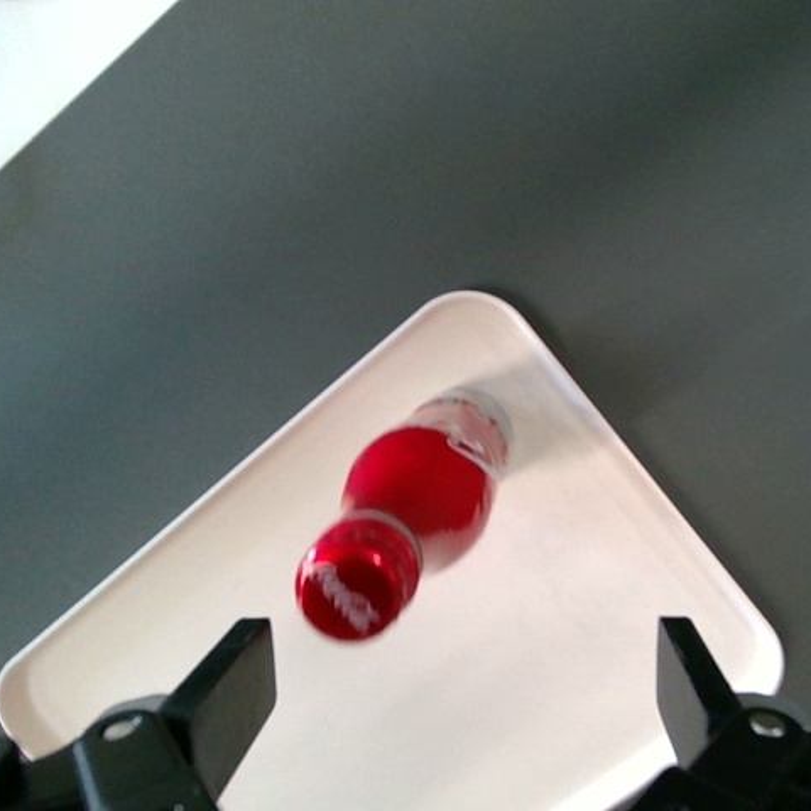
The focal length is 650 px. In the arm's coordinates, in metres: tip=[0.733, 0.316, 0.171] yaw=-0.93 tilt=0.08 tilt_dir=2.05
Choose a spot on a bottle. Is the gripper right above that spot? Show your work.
Bottle: pixel (418, 490)
Going straight down, the gripper lands at: (508, 470)
Error right in the image ≈ -0.021 m
Error up in the image ≈ 0.019 m, after correcting for the viewing angle (in raw pixels, the point is below the landing spot)
Image right, in the arm's axes = (cos(yaw), sin(yaw)) = (cos(-0.93), sin(-0.93)) = (0.598, -0.802)
Image up, in the arm's axes = (-sin(yaw), cos(yaw)) = (0.802, 0.598)
Move = error right × image right + error up × image up = -0.021 × (0.598, -0.802) + 0.019 × (0.802, 0.598) = (0.003, 0.028) m
Goal = tip + move = (0.733, 0.316) + (0.003, 0.028) = (0.736, 0.344) m
Length of the move = √(0.003² + 0.028²) = 0.028 m
Lined up (within 0.02 m)? 0.028 ≥ 0.02, so no
